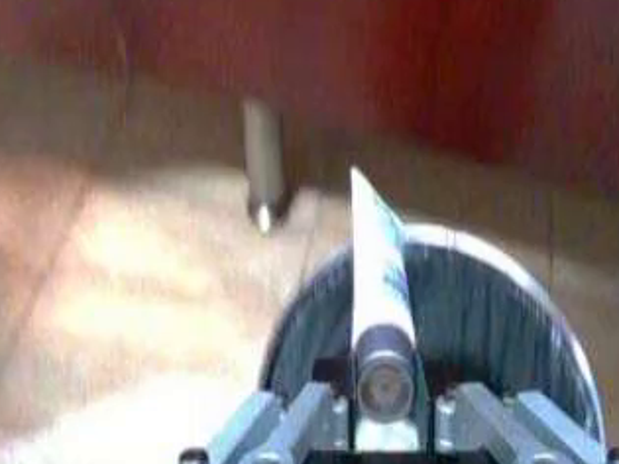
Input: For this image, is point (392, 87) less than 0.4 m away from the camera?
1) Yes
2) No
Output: 2
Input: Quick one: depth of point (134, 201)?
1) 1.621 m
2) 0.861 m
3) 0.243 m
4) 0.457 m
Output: 2
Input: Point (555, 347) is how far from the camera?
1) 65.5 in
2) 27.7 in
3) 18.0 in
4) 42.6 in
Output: 3
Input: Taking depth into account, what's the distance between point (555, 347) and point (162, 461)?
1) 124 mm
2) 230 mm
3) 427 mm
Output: 3
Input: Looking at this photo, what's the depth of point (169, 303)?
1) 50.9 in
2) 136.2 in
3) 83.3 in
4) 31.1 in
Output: 4
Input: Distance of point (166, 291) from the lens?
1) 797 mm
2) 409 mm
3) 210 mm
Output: 1
